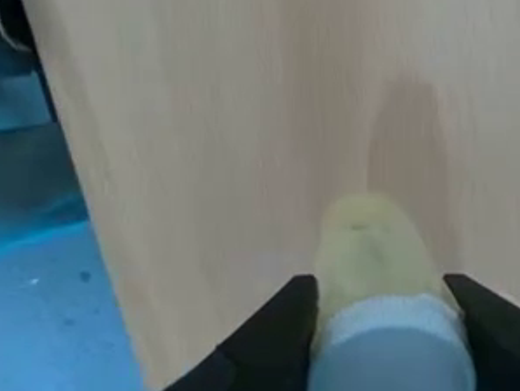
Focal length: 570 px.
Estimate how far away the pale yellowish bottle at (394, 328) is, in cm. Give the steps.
Real size ≈ 2.2 cm
Opposite edges: (317, 323), (465, 333)
Size in the image = √((465 − 317)² + (333 − 323)²) = 148 px
Depth = focal length × real size ÷ size in the image = 570 × 2.2 ÷ 148 = 8.5 cm
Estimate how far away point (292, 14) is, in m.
0.149
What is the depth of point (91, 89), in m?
0.157
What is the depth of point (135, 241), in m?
0.167
